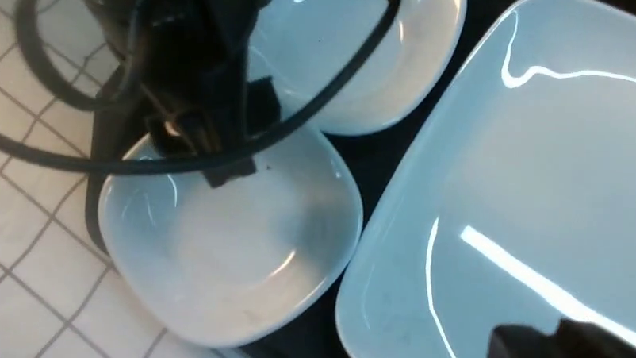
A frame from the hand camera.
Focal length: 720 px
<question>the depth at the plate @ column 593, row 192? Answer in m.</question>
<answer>0.381 metres</answer>
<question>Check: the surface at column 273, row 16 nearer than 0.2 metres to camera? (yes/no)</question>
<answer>no</answer>
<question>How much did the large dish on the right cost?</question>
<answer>I can't tell its price from this photo.</answer>
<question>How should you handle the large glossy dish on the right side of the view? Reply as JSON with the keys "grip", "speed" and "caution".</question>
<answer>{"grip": "hold it gently but securely by the rim", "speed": "slow and steady", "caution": "its surface looks smooth and may be slippery, so avoid knocking it against the other dishes"}</answer>
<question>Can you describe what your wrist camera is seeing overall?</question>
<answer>Several glossy, pale dishes with rounded corners sit close together on a dark surface, with bright reflections on them. A black mechanical part and a curved black cable cross the upper left of the view. Along the left side there is a white surface with a grid of dark lines.</answer>
